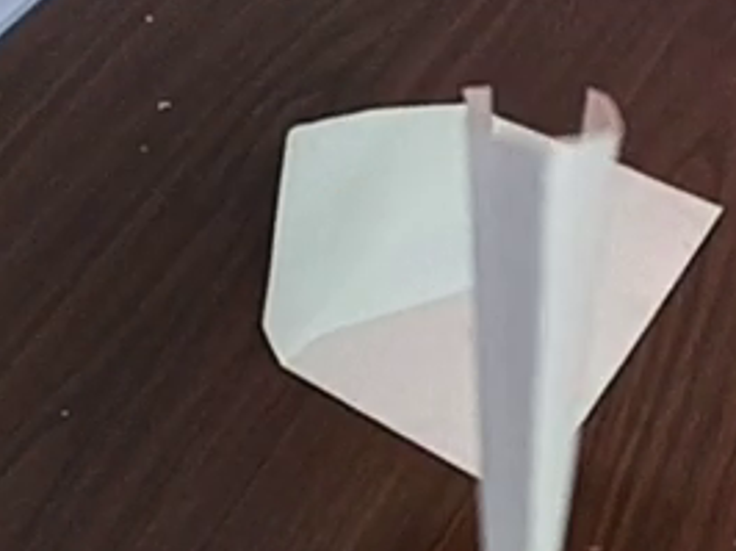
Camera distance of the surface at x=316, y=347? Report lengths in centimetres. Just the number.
36.5

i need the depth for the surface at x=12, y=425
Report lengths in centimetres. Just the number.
36.7

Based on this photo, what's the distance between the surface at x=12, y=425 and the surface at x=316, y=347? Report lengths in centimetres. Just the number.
13.2

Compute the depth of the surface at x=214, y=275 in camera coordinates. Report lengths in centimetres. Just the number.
39.8

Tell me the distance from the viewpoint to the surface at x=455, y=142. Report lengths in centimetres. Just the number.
41.9

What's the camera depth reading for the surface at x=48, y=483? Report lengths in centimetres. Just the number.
34.7

